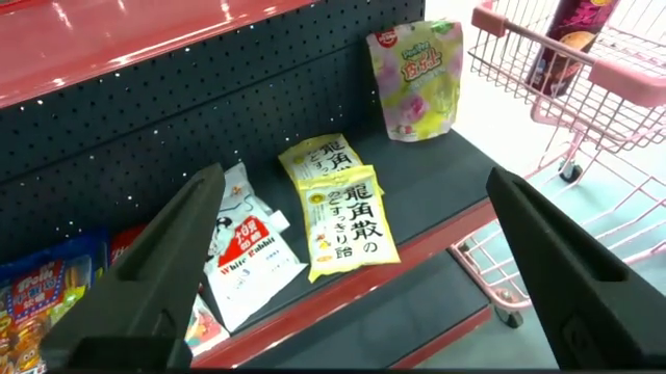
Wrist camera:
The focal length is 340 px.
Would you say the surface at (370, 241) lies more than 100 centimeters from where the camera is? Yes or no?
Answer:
No.
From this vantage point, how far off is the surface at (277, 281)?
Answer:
48.5 centimeters.
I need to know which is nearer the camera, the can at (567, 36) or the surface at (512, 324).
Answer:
The can at (567, 36).
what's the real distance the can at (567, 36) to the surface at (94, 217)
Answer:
78.7 centimeters.
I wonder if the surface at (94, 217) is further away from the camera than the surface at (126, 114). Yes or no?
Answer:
Yes.
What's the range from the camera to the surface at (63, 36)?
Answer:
16.7 centimeters.
